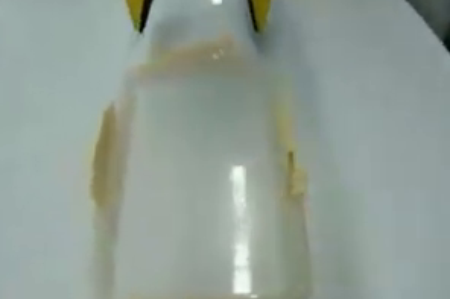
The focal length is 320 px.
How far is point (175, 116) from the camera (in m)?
0.211
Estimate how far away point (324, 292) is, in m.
0.146
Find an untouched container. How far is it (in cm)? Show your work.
Position in the image: (199, 178)
Edge pixels: (95, 207), (303, 197)
Span in pixels = √((303 − 95)² + (207 − 197)²) = 208 px
Actual span ≈ 12.1 cm
Depth = focal length × actual span ÷ span in pixels = 320 × 12.1 ÷ 208 = 18.6 cm
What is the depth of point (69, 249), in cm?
17.8
